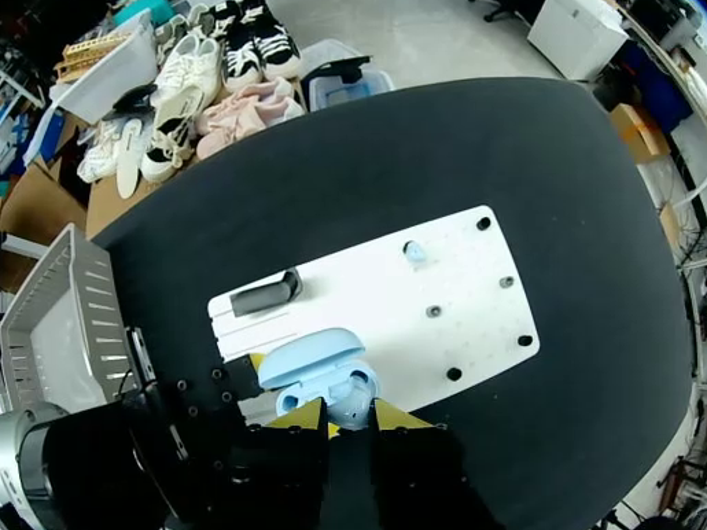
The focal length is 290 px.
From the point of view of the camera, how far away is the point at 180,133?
53.2 cm

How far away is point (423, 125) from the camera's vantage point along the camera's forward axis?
301 mm

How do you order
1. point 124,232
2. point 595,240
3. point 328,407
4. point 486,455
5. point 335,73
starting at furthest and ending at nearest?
point 335,73
point 124,232
point 595,240
point 486,455
point 328,407

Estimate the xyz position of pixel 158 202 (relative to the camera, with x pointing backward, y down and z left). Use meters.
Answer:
(-0.295, -0.083, 0.240)

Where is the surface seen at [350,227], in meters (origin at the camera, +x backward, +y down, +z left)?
(-0.276, -0.036, 0.003)

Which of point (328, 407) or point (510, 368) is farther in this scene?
point (510, 368)

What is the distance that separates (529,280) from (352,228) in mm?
190

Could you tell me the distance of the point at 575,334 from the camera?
9.77 inches

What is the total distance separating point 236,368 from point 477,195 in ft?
0.895

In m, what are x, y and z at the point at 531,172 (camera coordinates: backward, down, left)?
(-0.287, -0.115, -0.212)

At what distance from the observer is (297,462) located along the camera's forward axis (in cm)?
6.8

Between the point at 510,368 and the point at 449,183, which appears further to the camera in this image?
the point at 449,183

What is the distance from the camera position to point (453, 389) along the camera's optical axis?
0.771 ft

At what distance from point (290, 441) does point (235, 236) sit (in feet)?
0.796

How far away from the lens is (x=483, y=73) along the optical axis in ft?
4.152

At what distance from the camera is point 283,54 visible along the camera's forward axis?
0.573 meters

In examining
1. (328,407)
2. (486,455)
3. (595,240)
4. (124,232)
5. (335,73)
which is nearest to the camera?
(328,407)

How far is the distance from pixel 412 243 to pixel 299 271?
10.4cm

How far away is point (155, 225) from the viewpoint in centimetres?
28.9

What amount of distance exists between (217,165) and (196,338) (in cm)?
19.7

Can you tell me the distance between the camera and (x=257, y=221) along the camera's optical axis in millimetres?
282

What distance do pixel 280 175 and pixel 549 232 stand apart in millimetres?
303

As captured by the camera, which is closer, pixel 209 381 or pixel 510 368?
pixel 209 381
